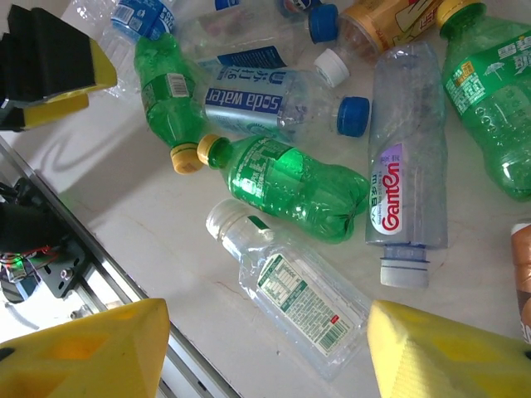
<question>If a radar at the camera scanned the scene, which of the small green bottle at <174, 118> or the green label at <494, 68> would give the shorter echo delay?</question>
<answer>the green label</answer>
<question>Is it wrong to say the small green bottle at <174, 118> isn't to the right of the green label at <494, 68>?</question>
<answer>no</answer>
<question>Compared with the left side of the image, does the right side show less or more of the green label at <494, 68>?</question>
<answer>more</answer>
<question>Is `depth(the green label at <494, 68>) - depth(the small green bottle at <174, 118>)` negative or positive?</question>
<answer>negative</answer>
